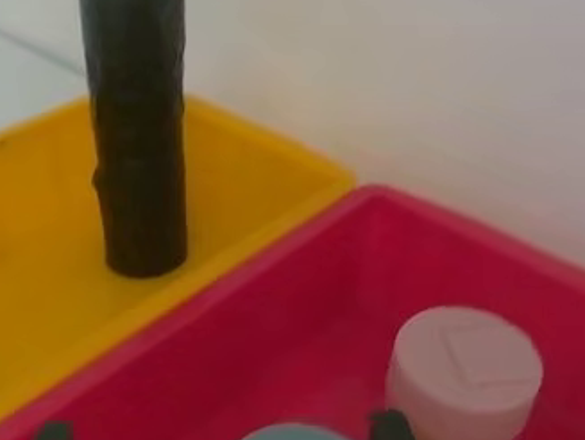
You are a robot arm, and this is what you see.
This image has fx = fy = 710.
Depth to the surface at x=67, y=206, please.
About 40.8cm.
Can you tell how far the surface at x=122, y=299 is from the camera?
About 35.9cm.
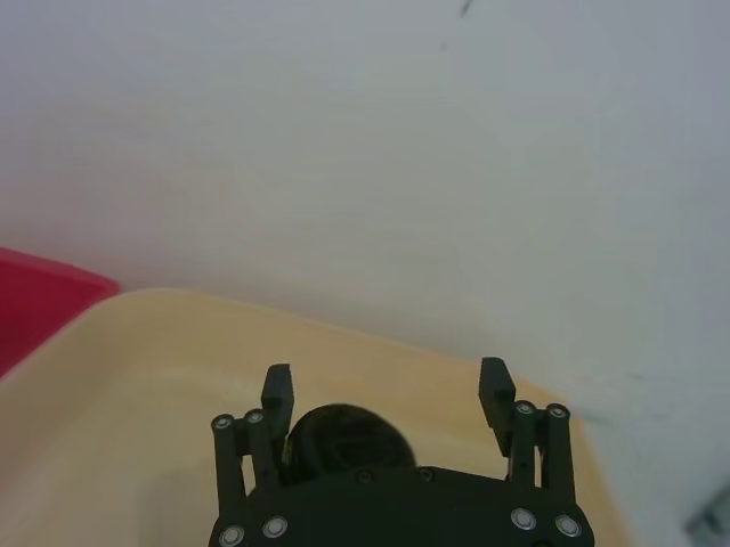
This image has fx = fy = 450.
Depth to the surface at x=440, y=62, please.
About 29.3cm.
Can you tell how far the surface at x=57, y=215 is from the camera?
About 40.3cm.
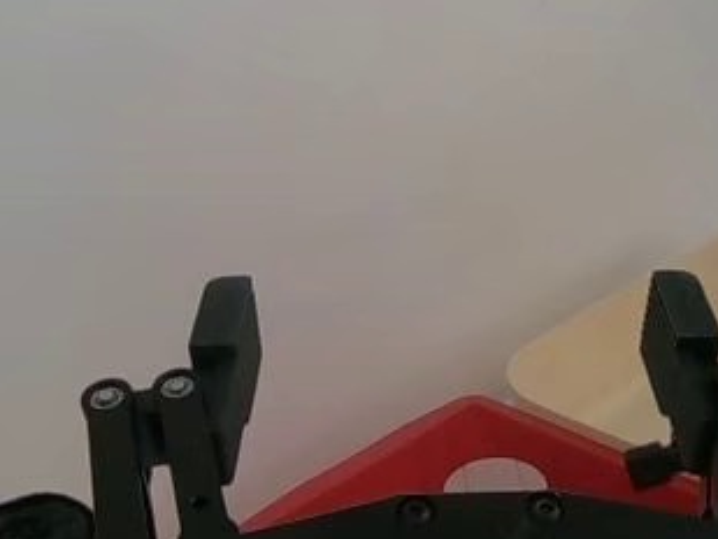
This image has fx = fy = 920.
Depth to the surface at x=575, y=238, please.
About 71.5cm.
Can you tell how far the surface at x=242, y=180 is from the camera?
About 48.0cm.
